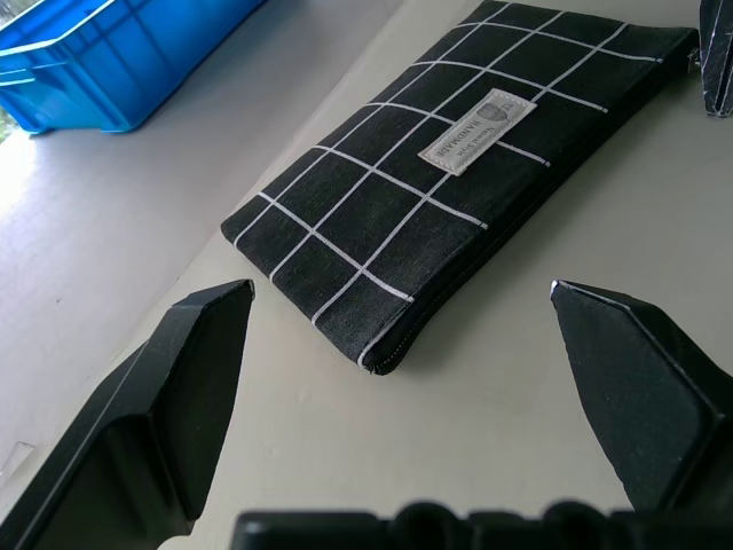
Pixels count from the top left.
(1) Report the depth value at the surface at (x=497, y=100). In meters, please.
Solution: That's 0.216 meters.
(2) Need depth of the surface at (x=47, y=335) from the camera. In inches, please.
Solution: That's 10.4 inches.
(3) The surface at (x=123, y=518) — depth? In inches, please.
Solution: Looks like 2.4 inches.
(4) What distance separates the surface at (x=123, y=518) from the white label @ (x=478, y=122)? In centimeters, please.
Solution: Around 20.2 centimeters, point to point.
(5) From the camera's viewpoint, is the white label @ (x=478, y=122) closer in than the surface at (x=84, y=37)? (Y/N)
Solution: Y
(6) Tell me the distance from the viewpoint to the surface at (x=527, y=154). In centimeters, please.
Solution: The camera is 18.8 centimeters from the surface at (x=527, y=154).
